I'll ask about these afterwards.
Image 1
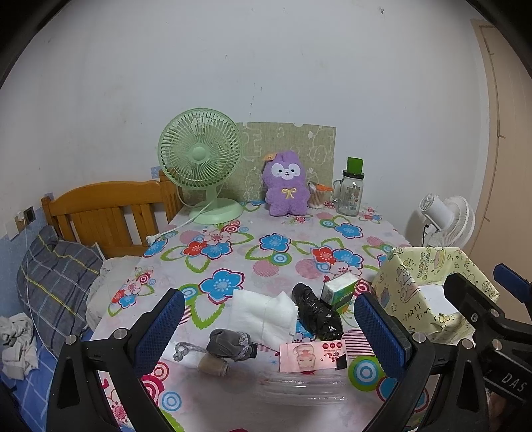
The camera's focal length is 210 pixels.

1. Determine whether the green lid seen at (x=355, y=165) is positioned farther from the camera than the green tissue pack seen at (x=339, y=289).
Yes.
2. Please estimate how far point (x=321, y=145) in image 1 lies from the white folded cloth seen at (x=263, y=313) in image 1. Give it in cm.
62.1
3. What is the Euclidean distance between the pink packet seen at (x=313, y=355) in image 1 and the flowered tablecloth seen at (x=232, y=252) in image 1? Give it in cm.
29.0
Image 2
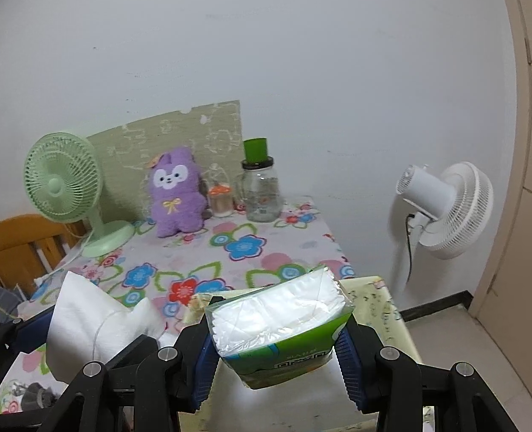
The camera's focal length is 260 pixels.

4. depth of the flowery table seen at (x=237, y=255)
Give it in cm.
49.4
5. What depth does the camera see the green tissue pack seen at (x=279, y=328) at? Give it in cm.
8.5
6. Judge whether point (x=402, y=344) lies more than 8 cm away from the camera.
Yes.
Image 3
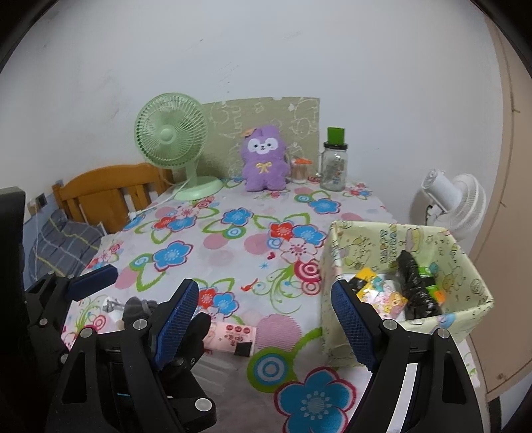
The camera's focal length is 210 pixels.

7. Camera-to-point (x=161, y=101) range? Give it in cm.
40.3
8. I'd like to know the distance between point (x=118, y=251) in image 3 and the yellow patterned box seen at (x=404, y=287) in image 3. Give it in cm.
53.9
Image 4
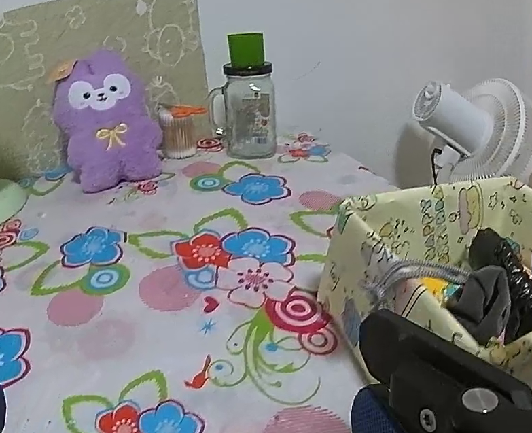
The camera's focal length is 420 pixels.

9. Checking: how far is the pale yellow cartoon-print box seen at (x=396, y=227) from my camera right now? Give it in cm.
30.3
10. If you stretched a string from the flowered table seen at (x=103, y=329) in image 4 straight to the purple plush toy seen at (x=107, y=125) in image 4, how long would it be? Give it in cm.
32.6
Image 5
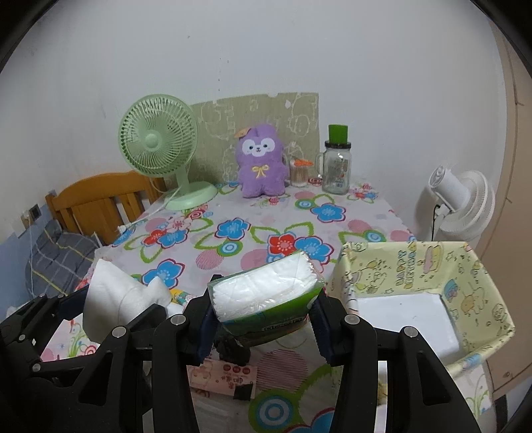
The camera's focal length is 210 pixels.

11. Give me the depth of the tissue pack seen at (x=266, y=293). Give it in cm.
8.9
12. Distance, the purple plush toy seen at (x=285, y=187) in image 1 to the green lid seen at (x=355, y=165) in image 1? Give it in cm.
23.1
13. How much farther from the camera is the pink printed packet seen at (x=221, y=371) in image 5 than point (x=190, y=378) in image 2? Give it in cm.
11.4
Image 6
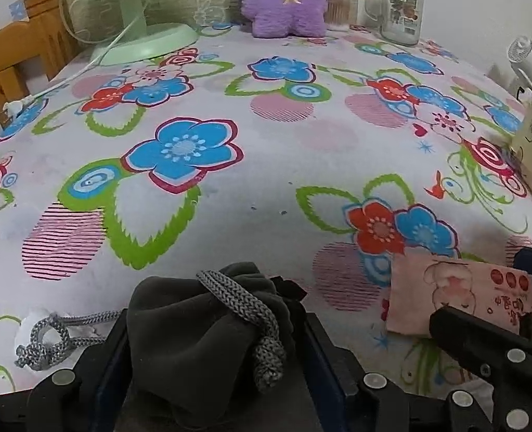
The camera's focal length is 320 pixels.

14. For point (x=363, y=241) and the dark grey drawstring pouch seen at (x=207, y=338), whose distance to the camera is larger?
point (x=363, y=241)
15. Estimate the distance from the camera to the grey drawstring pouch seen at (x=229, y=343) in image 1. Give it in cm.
20.9
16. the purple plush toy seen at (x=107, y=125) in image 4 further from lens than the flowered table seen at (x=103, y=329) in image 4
Yes.
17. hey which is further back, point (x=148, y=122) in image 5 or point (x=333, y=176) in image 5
point (x=333, y=176) in image 5
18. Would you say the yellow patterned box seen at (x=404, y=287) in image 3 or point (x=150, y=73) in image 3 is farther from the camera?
point (x=150, y=73) in image 3
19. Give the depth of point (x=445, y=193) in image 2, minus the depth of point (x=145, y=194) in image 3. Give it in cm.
-20.0
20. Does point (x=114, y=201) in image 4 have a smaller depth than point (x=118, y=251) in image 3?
No.
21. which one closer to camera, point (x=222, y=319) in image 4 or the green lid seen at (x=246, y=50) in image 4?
point (x=222, y=319) in image 4
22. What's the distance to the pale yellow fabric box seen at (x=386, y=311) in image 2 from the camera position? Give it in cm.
21.1
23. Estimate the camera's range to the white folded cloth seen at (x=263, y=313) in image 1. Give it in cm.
24.6
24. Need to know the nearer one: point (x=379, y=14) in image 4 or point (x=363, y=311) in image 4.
point (x=363, y=311) in image 4
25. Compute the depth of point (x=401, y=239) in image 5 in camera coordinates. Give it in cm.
34.9
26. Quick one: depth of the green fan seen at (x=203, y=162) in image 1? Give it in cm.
45.8
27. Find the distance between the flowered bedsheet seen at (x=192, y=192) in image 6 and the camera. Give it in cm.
18.5
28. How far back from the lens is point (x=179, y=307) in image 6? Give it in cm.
9.2
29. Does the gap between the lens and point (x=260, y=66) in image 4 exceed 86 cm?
No.
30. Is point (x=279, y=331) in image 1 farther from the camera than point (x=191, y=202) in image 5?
No.
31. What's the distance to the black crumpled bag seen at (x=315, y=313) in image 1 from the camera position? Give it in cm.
25.6
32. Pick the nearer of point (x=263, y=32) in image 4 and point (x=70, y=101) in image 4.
point (x=70, y=101) in image 4
